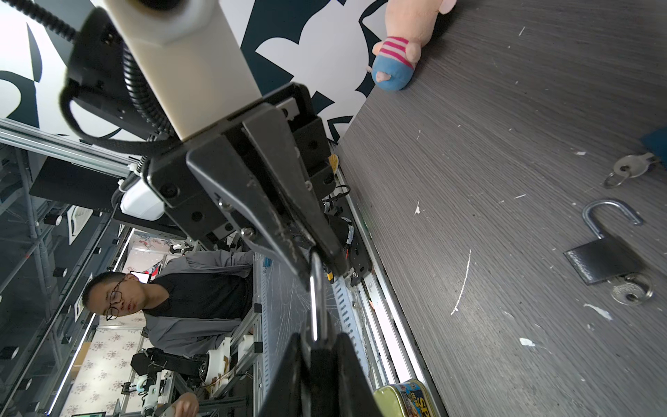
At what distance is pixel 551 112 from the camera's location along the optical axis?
9.93 inches

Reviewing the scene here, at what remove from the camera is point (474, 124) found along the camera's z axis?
321 millimetres

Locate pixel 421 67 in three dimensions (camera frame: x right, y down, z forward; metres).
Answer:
(0.192, -0.249, 0.433)

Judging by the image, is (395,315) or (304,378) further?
(395,315)

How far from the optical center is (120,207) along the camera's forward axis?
408 millimetres

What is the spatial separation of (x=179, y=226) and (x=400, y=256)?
0.325 m

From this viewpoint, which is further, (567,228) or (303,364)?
(567,228)

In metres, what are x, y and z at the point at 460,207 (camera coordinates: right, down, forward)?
(0.188, -0.004, 0.309)

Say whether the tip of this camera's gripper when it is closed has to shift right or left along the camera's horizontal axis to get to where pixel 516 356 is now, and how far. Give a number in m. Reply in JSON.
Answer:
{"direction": "right", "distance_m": 0.195}

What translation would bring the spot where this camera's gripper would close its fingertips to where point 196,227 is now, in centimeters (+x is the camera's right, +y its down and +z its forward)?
(-7.0, -4.2, 4.2)

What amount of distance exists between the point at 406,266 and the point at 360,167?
0.240m

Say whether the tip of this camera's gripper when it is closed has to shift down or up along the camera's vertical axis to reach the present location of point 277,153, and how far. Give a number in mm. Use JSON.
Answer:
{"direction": "up", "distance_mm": 74}

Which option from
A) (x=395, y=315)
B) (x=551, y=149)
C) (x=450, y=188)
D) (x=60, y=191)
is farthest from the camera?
(x=60, y=191)

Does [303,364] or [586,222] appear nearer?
[303,364]

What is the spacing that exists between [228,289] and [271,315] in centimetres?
53.9

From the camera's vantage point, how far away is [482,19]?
0.349m

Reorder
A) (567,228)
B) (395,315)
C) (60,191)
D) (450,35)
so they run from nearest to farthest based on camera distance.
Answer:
(567,228) < (395,315) < (450,35) < (60,191)

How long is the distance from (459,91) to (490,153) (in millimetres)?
117

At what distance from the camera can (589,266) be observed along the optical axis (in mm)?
194

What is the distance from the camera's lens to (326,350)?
0.245ft

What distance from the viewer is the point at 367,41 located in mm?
551

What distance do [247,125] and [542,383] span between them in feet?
1.028

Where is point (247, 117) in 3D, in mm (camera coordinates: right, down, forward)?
(-35, -43, 115)

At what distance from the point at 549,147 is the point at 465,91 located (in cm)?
14.6

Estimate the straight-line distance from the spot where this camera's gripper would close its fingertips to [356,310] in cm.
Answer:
34.8

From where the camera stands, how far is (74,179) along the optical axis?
62.9 cm

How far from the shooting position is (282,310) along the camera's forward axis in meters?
0.659
